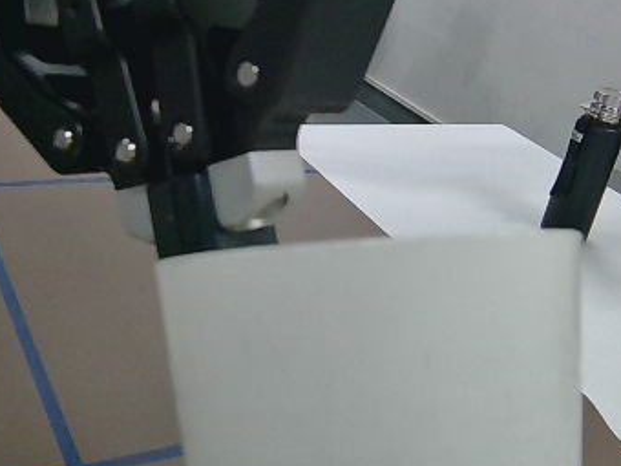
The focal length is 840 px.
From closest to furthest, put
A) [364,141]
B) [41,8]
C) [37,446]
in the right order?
1. [41,8]
2. [37,446]
3. [364,141]

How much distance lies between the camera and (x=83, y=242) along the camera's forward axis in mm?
777

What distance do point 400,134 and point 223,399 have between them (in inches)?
55.98

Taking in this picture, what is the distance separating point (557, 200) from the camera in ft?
4.052

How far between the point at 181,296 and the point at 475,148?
1447mm

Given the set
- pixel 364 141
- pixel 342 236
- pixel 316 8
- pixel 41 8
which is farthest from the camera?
pixel 364 141

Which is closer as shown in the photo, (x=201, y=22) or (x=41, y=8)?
(x=201, y=22)

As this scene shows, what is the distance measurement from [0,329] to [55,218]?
0.185m

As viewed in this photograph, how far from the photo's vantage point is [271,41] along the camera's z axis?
0.161 m

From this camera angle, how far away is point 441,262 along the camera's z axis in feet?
0.427

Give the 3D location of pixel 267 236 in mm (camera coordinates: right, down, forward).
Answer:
(-9, 1, 181)

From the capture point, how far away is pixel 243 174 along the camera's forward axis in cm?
16.9

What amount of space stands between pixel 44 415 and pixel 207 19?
0.460 meters

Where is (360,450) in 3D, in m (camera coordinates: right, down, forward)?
(0.008, 0.034, 0.133)

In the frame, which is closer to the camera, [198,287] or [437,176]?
[198,287]

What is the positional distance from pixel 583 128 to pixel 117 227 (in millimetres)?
704

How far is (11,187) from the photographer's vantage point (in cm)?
84.3

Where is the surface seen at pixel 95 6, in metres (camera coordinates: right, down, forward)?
(-0.047, -0.049, 0.183)

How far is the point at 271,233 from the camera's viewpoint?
0.182 m

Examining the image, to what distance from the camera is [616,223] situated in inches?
53.34

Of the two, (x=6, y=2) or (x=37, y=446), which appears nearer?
(x=6, y=2)

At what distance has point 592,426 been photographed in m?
0.677

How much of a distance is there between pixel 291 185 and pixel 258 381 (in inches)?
2.02
